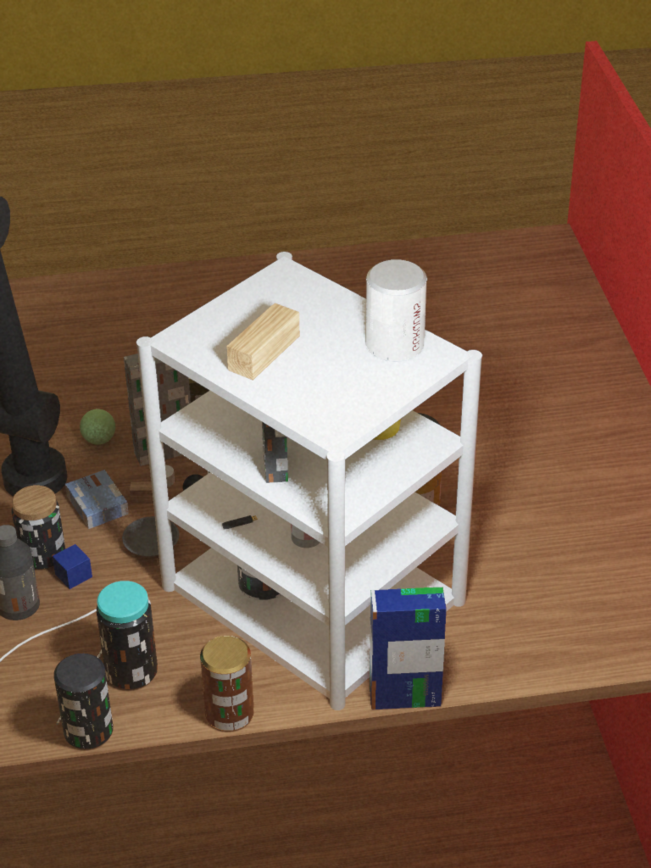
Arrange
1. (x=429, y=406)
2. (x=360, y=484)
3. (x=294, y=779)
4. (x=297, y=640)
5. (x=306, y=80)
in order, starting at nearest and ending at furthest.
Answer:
(x=360, y=484) < (x=297, y=640) < (x=429, y=406) < (x=294, y=779) < (x=306, y=80)

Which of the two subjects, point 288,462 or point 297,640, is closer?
point 288,462

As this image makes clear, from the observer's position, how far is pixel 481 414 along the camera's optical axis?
270.5 cm

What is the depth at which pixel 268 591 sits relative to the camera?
7.721ft

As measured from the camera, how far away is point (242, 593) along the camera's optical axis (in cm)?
238.0

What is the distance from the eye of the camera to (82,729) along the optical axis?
84.94 inches

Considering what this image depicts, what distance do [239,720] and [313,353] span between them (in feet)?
1.646

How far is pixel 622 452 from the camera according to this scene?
2.631 meters

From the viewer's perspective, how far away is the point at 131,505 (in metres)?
2.547

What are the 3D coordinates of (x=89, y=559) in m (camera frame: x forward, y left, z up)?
(2.405, 0.343, -0.182)

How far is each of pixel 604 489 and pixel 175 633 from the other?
2.326 ft

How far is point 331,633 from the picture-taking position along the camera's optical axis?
214.1 centimetres

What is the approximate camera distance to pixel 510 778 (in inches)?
127.36

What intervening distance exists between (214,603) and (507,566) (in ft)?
1.426

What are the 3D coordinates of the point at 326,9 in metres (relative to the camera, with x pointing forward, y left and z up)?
(5.290, -0.004, 1.355)

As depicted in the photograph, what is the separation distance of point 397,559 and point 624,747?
3.709 feet

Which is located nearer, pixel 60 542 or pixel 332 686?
pixel 332 686
